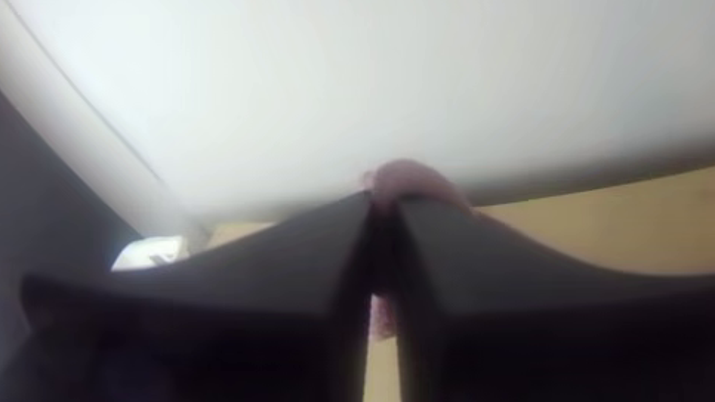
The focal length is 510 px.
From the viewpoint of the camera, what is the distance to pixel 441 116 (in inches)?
29.56

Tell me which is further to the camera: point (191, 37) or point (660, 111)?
point (191, 37)

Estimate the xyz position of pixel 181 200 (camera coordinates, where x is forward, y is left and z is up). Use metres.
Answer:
(1.401, 0.500, -0.016)

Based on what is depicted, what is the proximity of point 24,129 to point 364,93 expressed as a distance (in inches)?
57.75

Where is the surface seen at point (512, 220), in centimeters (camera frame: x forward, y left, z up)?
(66.1, -20.5, -3.2)

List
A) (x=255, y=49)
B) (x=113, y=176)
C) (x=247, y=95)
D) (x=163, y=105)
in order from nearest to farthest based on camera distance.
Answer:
1. (x=255, y=49)
2. (x=247, y=95)
3. (x=163, y=105)
4. (x=113, y=176)

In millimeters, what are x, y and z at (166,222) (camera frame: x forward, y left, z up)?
(1628, 634, -96)

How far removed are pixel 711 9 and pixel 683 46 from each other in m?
0.063

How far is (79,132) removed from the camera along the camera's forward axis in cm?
138.7

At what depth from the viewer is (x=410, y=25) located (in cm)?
63.7

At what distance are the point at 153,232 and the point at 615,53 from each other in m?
1.668

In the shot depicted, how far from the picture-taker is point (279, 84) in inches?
32.64

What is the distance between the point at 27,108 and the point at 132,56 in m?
0.855

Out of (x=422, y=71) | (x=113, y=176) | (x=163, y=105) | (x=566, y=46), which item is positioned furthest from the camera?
(x=113, y=176)

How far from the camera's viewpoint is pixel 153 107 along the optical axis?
106.4cm

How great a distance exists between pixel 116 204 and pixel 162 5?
1.183 meters

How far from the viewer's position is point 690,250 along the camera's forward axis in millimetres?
474

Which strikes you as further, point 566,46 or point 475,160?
point 475,160

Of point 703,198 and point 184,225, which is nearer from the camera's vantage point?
point 703,198

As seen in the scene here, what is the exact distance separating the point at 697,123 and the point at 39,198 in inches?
76.69

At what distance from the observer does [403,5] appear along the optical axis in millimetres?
613

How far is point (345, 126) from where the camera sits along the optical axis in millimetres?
852

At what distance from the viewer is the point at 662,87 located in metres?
0.570
